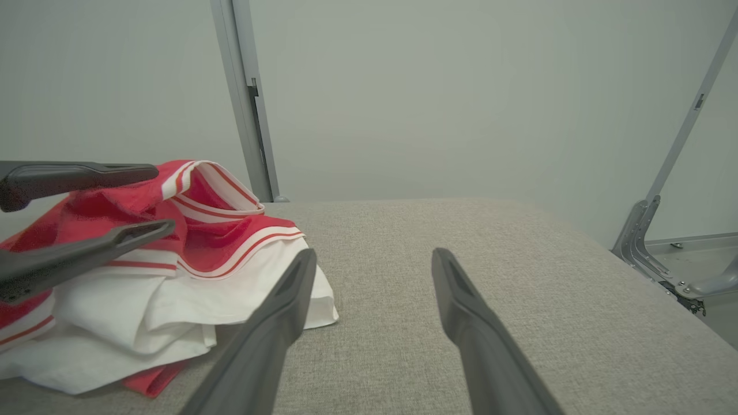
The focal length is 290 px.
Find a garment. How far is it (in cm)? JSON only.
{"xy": [139, 309], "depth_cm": 15.0}
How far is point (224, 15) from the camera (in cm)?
52.8
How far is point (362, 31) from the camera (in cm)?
54.4
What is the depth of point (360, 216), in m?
0.355
